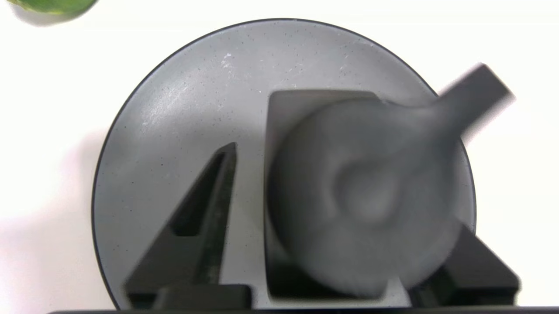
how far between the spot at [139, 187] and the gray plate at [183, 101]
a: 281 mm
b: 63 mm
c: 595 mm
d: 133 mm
b: 63 mm
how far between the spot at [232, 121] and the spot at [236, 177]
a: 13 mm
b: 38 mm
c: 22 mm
b: 38 mm
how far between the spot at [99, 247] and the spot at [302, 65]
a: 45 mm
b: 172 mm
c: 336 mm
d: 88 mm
b: 172 mm
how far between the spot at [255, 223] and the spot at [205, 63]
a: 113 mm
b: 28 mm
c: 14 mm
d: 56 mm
a: 113 mm
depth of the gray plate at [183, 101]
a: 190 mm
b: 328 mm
a: 190 mm
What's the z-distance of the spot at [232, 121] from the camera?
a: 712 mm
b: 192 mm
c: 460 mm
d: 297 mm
b: 192 mm
